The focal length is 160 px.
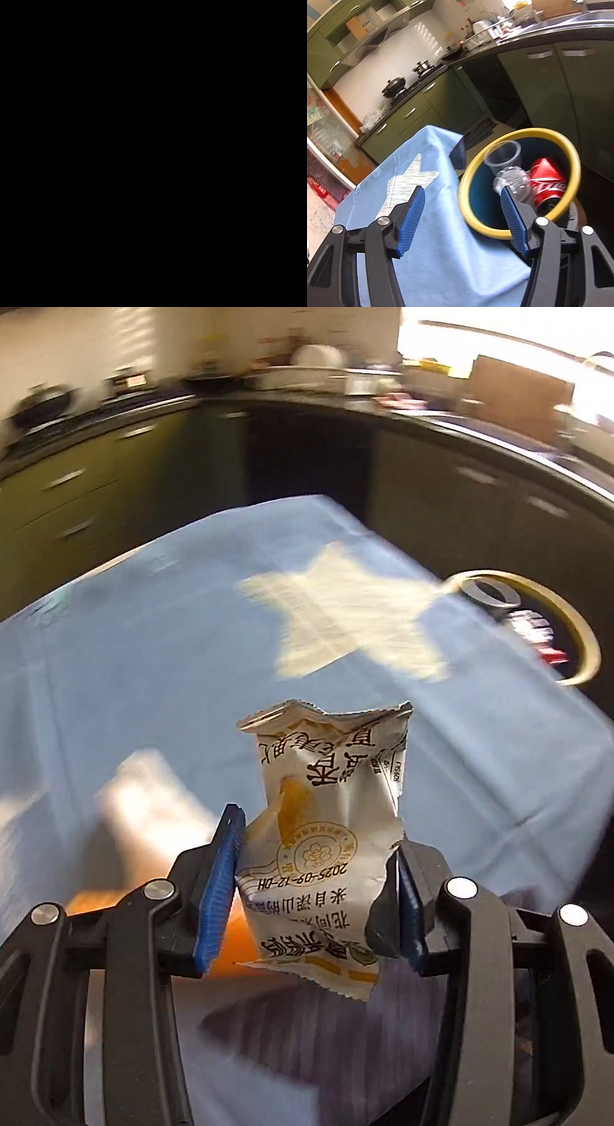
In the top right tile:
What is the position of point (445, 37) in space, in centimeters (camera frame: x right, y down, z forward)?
(-20.2, -154.8, 177.5)

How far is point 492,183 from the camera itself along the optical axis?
0.381 metres

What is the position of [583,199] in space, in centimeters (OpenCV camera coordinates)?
(64.4, 25.0, 65.0)

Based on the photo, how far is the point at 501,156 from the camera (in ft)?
1.204

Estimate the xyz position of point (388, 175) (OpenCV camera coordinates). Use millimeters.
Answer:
(-232, 71, 489)

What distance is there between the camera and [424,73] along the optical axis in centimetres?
164.5

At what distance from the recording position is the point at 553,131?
275mm

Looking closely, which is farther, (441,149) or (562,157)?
(441,149)

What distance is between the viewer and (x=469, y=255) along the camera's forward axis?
0.180 meters

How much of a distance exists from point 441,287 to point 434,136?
388 mm

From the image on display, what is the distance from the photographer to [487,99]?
54.66 inches

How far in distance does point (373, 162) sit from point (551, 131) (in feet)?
5.816

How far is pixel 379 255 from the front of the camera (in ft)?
0.171

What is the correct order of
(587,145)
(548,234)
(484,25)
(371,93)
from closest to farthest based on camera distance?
1. (548,234)
2. (587,145)
3. (484,25)
4. (371,93)

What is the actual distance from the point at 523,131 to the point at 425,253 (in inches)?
11.62

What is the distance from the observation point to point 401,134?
5.337 feet

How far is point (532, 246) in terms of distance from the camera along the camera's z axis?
0.202 feet

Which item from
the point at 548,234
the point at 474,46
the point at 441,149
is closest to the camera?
the point at 548,234

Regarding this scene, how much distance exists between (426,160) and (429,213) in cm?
17.1

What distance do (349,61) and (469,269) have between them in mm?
2044

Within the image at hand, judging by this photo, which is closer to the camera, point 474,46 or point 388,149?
point 474,46

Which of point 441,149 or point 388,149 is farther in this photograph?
point 388,149

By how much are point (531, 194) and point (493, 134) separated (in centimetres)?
137.3
